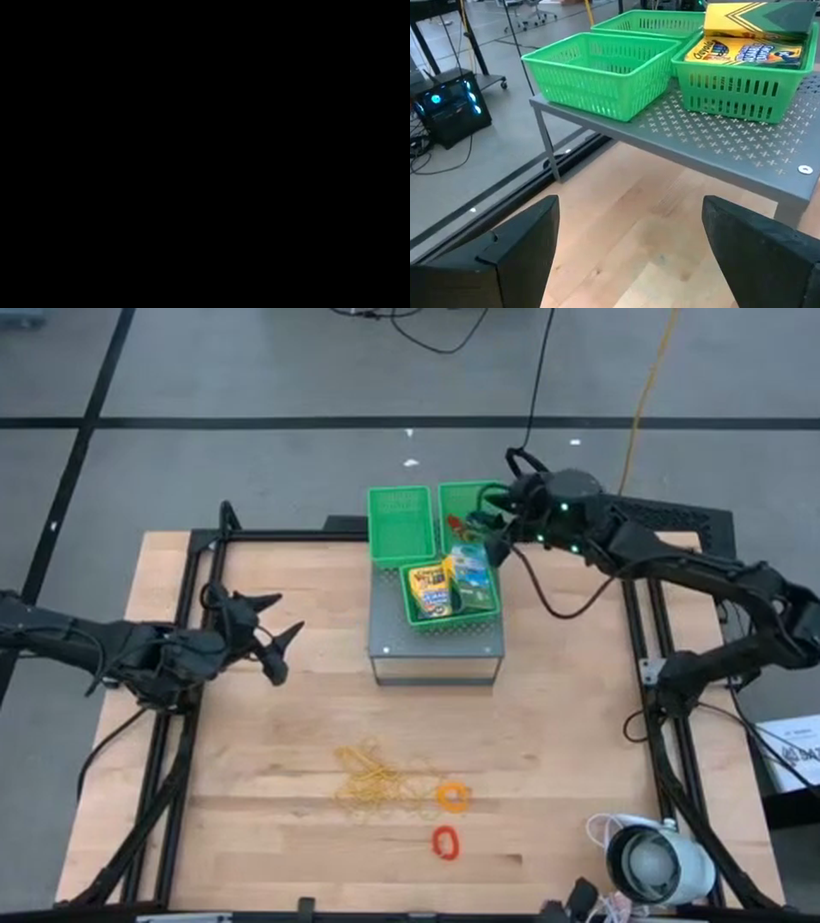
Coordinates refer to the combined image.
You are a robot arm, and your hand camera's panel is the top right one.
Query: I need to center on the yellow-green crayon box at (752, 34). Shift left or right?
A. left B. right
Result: B. right
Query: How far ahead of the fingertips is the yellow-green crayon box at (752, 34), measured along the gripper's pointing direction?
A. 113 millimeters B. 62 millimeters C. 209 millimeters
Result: C. 209 millimeters
